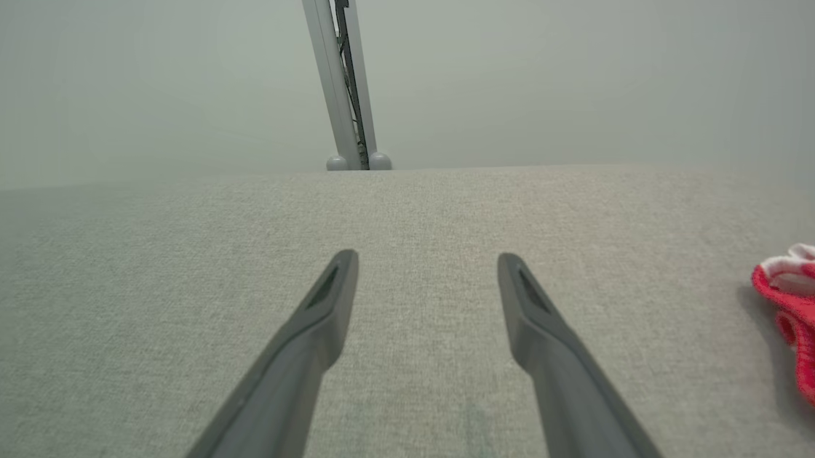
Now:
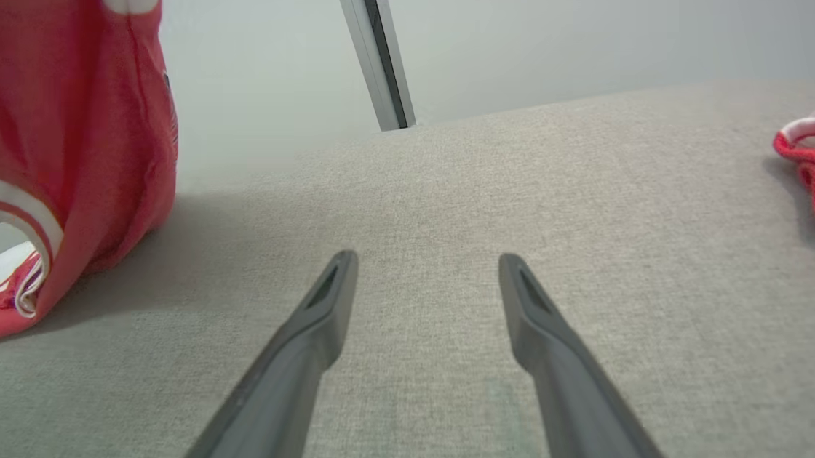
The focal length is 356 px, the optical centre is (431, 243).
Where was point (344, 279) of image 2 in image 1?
on the gripper
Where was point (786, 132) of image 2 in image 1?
[765, 267]
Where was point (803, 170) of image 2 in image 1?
[783, 319]
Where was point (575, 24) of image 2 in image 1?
[549, 75]
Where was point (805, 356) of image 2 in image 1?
out of view
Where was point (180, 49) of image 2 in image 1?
[116, 38]
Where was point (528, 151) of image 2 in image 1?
[488, 237]
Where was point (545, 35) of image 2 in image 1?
[518, 82]
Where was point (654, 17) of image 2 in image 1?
[626, 80]
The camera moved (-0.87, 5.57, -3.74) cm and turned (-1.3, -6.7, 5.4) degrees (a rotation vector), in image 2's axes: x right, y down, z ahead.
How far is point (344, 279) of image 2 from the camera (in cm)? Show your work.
Same point in image 1: it moves with the camera, so can't triangulate
Depth by eye ~ 9.3 cm
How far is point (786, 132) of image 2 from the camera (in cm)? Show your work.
Same point in image 1: (765, 267)
Lens distortion: too large to triangulate
Depth by eye ~ 19.7 cm
